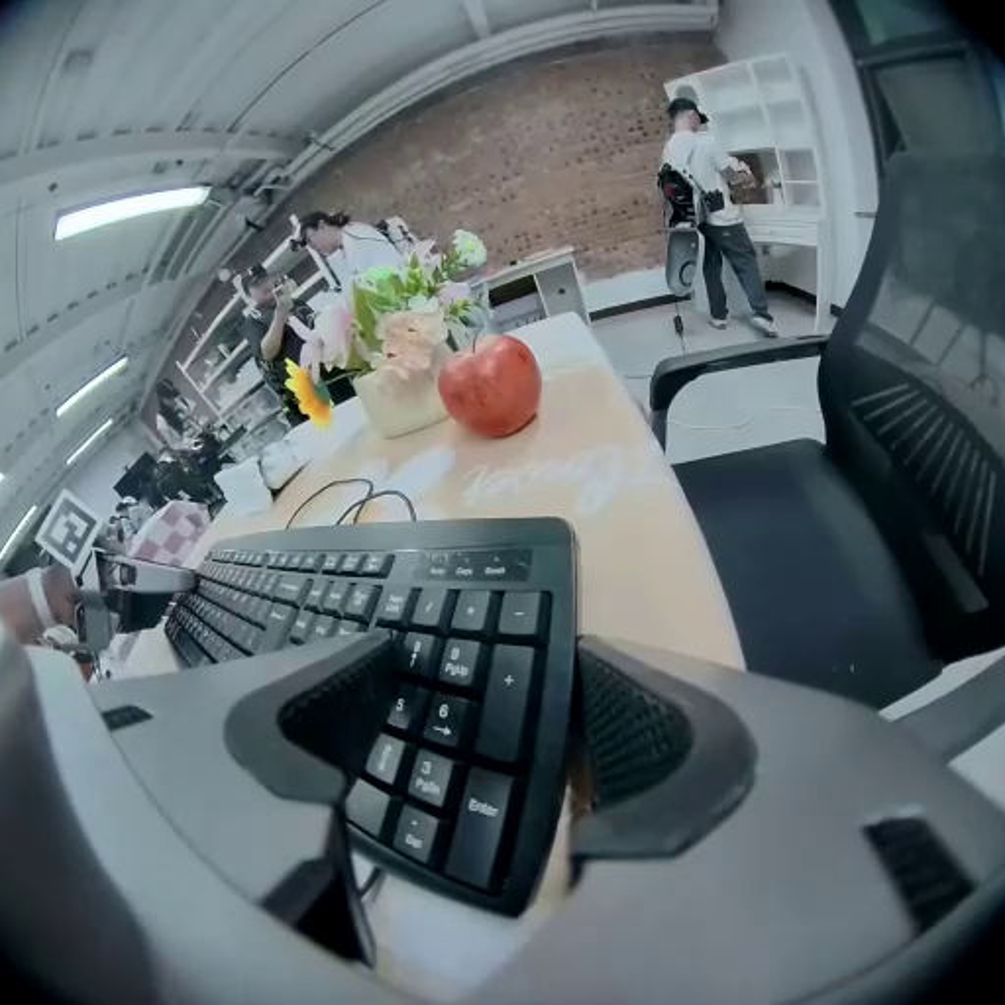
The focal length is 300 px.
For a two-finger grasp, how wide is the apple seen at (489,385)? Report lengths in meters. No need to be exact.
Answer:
0.07 meters
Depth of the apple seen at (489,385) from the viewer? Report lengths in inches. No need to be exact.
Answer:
Roughly 8 inches from the viewpoint.
